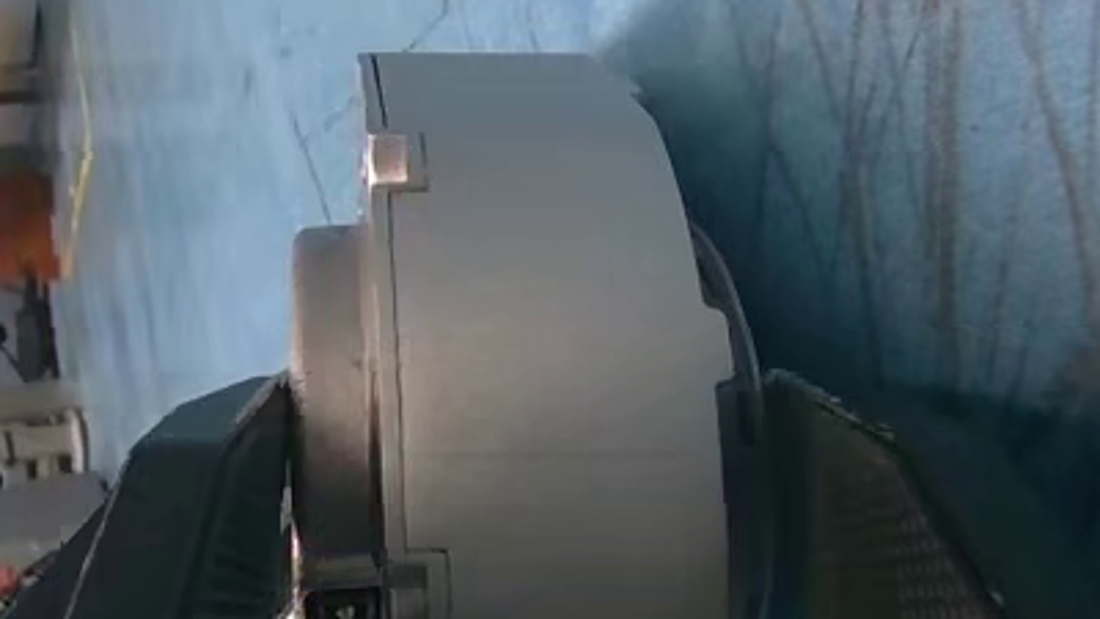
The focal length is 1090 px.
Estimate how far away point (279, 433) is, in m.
0.097
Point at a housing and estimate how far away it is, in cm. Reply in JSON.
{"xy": [537, 480], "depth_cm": 8.8}
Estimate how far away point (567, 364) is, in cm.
9.2
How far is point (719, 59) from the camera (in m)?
0.120
